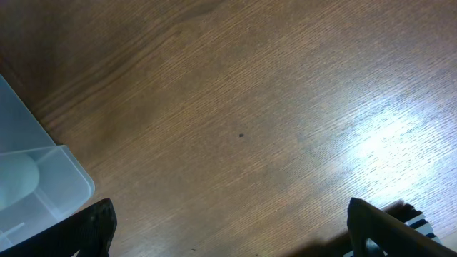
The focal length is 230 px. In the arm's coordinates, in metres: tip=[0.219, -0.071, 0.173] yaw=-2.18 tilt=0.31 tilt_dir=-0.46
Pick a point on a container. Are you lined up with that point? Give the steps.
Container: at (46, 183)
Where the gripper would land: (234, 137)
Error right in the image ≈ -0.243 m
Error up in the image ≈ -0.063 m
Image right, in the arm's axes = (cos(yaw), sin(yaw)) = (cos(-2.18), sin(-2.18)) = (-0.572, -0.820)
Image up, in the arm's axes = (-sin(yaw), cos(yaw)) = (0.820, -0.572)
Move = error right × image right + error up × image up = -0.243 × (-0.572, -0.820) + (-0.063) × (0.820, -0.572) = (0.087, 0.235) m
New position = tip + move = (0.219, -0.071) + (0.087, 0.235) = (0.306, 0.164) m
Length of the move = √(0.087² + 0.235²) = 0.251 m
Lined up (within 0.02 m)? 0.251 ≥ 0.02, so no
